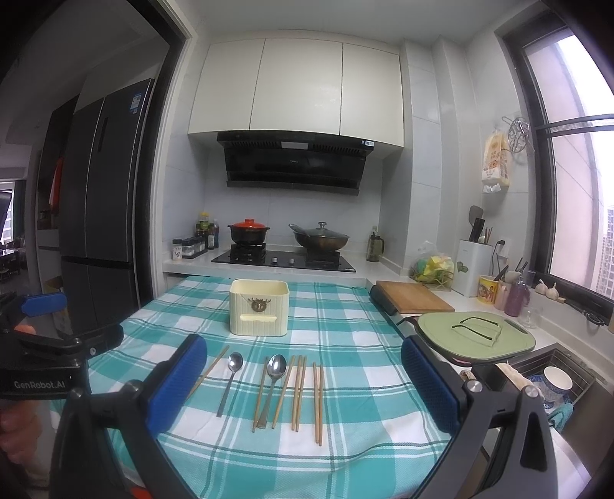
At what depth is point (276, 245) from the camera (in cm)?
161.7

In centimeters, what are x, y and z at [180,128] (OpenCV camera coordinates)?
(-66.3, -74.2, 99.3)

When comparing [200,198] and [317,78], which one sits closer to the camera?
[317,78]

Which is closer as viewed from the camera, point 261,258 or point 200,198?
point 261,258

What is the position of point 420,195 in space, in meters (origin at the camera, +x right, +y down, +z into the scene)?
(0.610, -0.363, 1.073)

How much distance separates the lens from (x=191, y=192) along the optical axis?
51.47 inches

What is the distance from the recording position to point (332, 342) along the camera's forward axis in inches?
23.88

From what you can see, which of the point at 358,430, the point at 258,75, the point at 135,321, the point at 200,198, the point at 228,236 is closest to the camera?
the point at 358,430

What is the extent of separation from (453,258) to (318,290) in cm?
67.5

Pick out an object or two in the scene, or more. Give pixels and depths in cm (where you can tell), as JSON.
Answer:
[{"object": "wooden board", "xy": [413, 301], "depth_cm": 72.3}, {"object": "teal checked tablecloth", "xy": [345, 330], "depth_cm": 67.6}, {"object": "green lid", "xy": [476, 338], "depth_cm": 46.2}, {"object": "cream utensil holder", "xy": [259, 313], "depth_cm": 59.6}, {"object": "sink", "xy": [581, 419]}]

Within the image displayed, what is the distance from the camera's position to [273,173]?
54.08 inches

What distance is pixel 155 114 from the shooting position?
80.6 cm

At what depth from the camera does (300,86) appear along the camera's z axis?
104.2cm

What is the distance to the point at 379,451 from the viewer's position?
25.5 centimetres

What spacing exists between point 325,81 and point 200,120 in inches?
29.40

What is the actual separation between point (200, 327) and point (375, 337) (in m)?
0.504

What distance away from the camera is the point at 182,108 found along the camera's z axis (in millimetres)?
937

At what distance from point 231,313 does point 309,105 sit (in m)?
1.129
